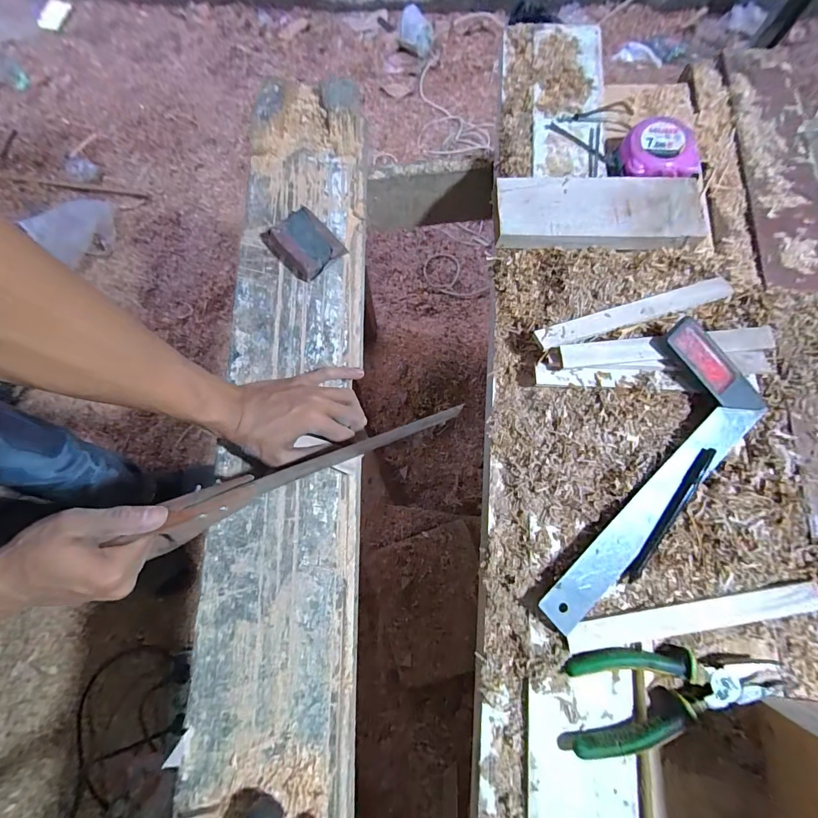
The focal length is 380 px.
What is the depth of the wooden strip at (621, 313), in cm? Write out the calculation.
Edge pixels: (539, 342), (730, 284)
Real size: about 21.3 cm
Size in pixels = sqrt((730 - 539)^2 + (342 - 284)^2) = 200 px
Distance from the camera = focal length * real size / size in pixels = 380 * 21.3 / 200 = 40.5 cm
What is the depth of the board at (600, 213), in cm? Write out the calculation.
Edge pixels: (495, 215), (704, 215)
Real size: about 23.7 cm
Size in pixels = 704 - 495 = 209 px
Distance from the camera = focal length * real size / size in pixels = 380 * 23.7 / 209 = 43.1 cm
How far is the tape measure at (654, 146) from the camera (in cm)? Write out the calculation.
Edge pixels: (616, 155), (699, 155)
Real size: about 10.0 cm
Size in pixels = 699 - 616 = 83 px
Distance from the camera = focal length * real size / size in pixels = 380 * 10.0 / 83 = 45.8 cm
